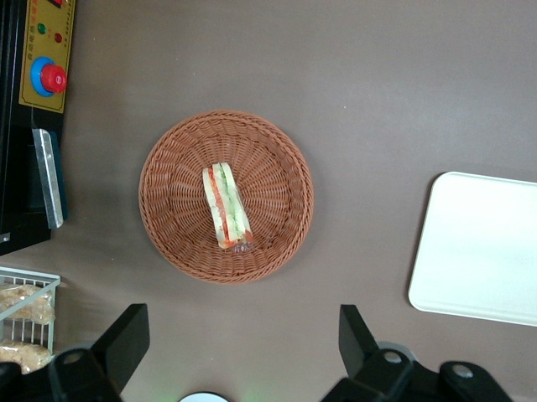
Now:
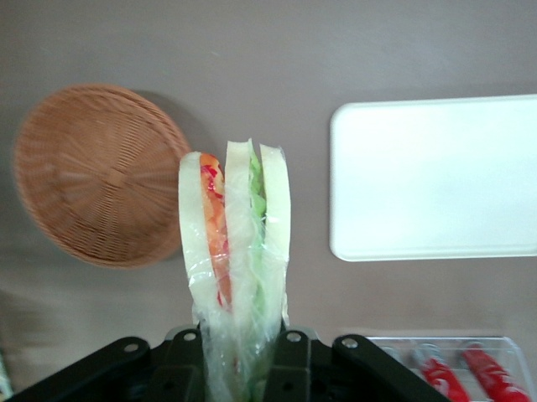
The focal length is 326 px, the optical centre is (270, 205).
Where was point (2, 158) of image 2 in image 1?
[122, 159]
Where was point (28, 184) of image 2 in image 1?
[148, 188]
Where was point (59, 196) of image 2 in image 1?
[167, 203]
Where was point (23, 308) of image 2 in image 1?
[90, 305]
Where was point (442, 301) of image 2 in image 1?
[498, 365]
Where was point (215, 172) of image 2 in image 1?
moved
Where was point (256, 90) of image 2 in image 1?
[373, 144]
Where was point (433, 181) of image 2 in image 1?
[509, 251]
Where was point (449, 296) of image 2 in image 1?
[505, 361]
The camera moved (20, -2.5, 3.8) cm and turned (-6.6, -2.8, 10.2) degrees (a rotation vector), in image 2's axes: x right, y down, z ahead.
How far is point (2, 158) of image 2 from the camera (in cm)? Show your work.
Match in image 1: (122, 159)
Lens distortion: small
Corrected for the turn = (122, 159) rotated by (6.6, 2.8, -10.2) degrees = (129, 147)
Shift in x = 129 - 2 = 127 px
Pixels from centre = 129 - 270 = -141 px
Depth = (focal length * move right - pixels from centre * move ahead) / shift = (326 * 20 - (-141) * 3.8) / 127 = (6520 - (-535.8)) / 127 = 7055.8 / 127 = 55.6 cm
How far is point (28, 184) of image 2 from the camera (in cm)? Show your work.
Match in image 1: (148, 188)
Lens distortion: small
Corrected for the turn = (148, 188) rotated by (6.6, 2.8, -10.2) degrees = (160, 171)
Shift in x = 160 - 28 = 132 px
Pixels from centre = 160 - 270 = -110 px
Depth = (focal length * move right - pixels from centre * move ahead) / shift = (326 * 20 - (-110) * 3.8) / 132 = (6520 - (-418)) / 132 = 6938 / 132 = 52.6 cm
